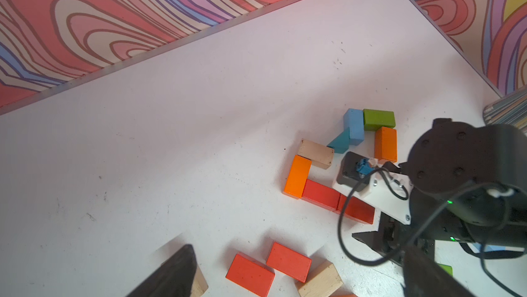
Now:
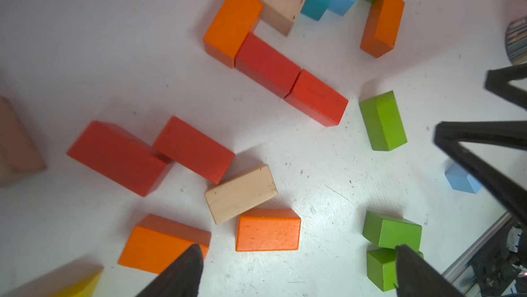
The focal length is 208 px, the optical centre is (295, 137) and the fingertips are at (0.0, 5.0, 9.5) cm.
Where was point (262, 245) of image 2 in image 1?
out of view
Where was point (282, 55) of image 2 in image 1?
[328, 187]
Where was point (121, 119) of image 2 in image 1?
[242, 247]
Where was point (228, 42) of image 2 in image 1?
[297, 188]
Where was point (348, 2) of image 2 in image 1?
[359, 140]
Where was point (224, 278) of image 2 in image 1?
out of view
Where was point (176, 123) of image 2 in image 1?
[276, 245]
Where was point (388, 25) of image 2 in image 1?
[389, 148]
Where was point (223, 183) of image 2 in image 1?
[308, 281]
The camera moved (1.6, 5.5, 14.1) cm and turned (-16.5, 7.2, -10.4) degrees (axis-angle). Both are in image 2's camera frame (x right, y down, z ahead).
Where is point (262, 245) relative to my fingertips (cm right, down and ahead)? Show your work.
Match in image 1: out of view, so can't triangulate
Estimated depth: about 19.0 cm
Right of the camera: about -3.1 cm
Down from the camera: about 9.2 cm
Offset = (right, down, depth) - fingertips = (-3.1, 9.2, 19.0) - (0.0, 5.0, 9.5) = (-3.1, 4.2, 9.5) cm
Between the fingers? no
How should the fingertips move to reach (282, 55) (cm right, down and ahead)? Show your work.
Match in image 1: (328, 187)
Lens distortion: small, but non-square pixels can throw off triangulation
Estimated depth: about 20.1 cm
Right of the camera: about -1.3 cm
Down from the camera: about -7.4 cm
Offset = (right, down, depth) - fingertips = (-1.3, -7.4, 20.1) - (0.0, 5.0, 9.5) = (-1.3, -12.4, 10.6) cm
Between the fingers? no
